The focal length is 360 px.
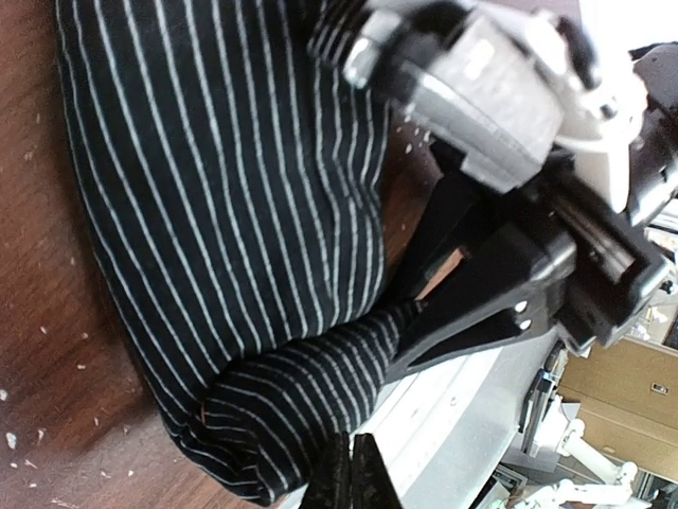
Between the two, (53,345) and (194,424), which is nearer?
(53,345)

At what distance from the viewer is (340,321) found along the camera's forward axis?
0.115 meters

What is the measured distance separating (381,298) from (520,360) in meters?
0.367

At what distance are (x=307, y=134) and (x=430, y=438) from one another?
0.829 feet

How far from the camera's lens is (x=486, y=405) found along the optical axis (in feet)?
1.170

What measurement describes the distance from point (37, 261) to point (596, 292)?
0.159 meters

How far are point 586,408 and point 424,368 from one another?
2723 millimetres

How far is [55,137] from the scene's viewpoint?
6.0 centimetres

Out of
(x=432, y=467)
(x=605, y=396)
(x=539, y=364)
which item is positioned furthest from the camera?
(x=605, y=396)

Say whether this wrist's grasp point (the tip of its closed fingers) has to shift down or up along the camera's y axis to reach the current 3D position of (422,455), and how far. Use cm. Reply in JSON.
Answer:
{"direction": "down", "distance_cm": 10.1}

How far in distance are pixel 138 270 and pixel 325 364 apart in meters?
0.058

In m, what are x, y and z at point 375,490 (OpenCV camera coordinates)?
(0.005, 0.047, 0.064)

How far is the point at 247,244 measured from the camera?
88mm

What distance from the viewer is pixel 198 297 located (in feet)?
0.278

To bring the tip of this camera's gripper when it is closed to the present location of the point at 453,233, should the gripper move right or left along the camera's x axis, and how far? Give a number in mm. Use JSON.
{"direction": "right", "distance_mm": 34}

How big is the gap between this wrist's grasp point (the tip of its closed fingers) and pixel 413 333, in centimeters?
4.5

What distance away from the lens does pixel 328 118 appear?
87 mm

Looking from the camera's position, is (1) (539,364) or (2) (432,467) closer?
(2) (432,467)

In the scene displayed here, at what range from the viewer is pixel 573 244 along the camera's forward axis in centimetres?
8.9

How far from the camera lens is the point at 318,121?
8.6 centimetres

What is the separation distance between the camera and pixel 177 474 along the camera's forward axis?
106 mm

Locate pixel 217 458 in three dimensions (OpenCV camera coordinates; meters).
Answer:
(-0.037, 0.054, 0.085)

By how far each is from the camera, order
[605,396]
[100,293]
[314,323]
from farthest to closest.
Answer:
[605,396] → [314,323] → [100,293]

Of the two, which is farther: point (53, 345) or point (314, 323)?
point (314, 323)

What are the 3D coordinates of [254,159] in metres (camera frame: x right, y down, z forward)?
(-0.022, -0.025, 0.080)

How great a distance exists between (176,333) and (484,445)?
0.476 m

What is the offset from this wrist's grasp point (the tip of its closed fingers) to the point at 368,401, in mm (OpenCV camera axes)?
(5, -8, 17)
